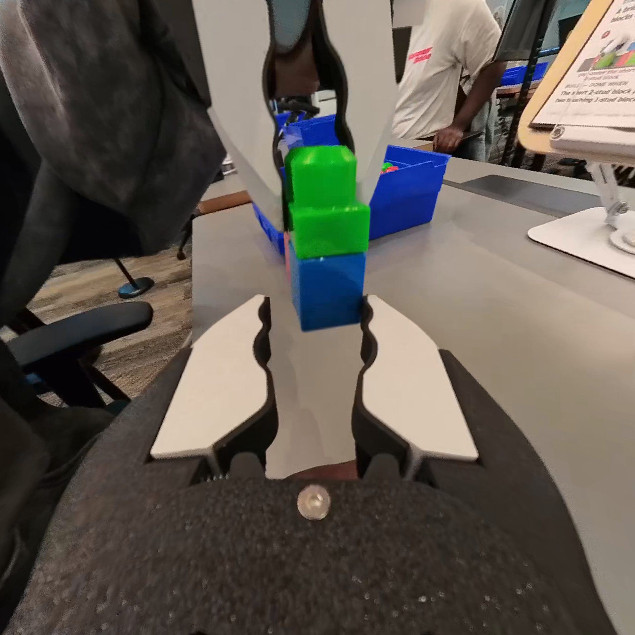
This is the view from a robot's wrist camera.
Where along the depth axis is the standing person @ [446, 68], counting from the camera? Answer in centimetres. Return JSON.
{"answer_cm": 106.0}
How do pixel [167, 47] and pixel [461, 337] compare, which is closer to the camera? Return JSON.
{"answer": "pixel [167, 47]"}
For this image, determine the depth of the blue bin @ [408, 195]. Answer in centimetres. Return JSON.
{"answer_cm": 42.5}
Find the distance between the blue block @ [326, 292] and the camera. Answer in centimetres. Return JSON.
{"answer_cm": 12.6}
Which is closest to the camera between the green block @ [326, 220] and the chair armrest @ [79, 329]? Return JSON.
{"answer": "green block"}
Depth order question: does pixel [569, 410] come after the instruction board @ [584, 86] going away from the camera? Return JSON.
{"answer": false}
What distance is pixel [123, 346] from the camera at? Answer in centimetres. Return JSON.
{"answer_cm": 150.1}
